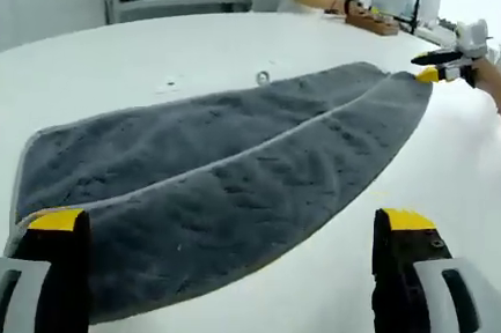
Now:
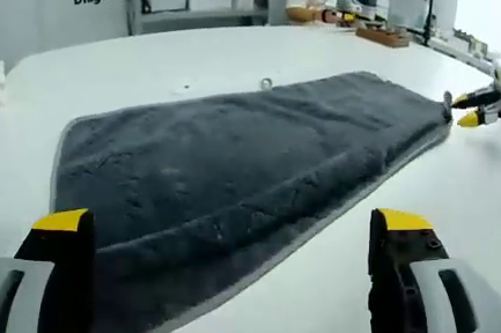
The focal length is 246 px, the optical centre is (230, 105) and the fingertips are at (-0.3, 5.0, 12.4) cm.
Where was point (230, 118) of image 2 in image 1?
[226, 123]
